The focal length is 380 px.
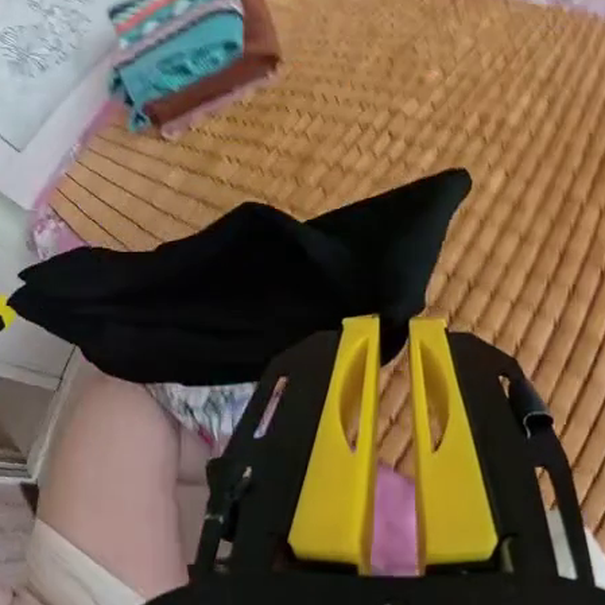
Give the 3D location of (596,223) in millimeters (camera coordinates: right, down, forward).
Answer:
(301, -89, 310)

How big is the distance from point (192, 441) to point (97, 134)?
80.2 cm

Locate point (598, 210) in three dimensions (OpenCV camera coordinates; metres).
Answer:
(0.308, -0.104, 0.311)

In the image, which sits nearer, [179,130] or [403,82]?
[403,82]

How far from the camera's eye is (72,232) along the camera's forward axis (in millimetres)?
703

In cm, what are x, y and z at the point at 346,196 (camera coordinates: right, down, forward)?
(4.9, -12.6, 43.9)

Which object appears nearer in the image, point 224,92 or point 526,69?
point 526,69

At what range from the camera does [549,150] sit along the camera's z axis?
1.187 ft

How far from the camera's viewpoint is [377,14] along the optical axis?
609mm

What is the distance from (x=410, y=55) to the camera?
51.5cm

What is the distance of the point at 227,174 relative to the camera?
1.794 ft

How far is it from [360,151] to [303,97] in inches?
7.02

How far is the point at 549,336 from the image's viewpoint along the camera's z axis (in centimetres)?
28.9

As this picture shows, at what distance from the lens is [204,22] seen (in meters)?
0.541

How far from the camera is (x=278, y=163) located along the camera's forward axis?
0.511m

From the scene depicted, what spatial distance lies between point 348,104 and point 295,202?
7.23 inches

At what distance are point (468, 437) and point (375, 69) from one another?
23.96 inches

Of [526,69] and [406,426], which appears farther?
[526,69]

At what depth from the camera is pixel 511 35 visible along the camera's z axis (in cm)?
46.4

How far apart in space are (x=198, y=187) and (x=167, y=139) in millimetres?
196

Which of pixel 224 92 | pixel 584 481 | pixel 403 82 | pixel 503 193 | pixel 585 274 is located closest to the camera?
pixel 584 481

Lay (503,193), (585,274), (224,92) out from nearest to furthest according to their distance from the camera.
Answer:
(585,274)
(503,193)
(224,92)

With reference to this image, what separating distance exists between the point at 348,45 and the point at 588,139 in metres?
0.443
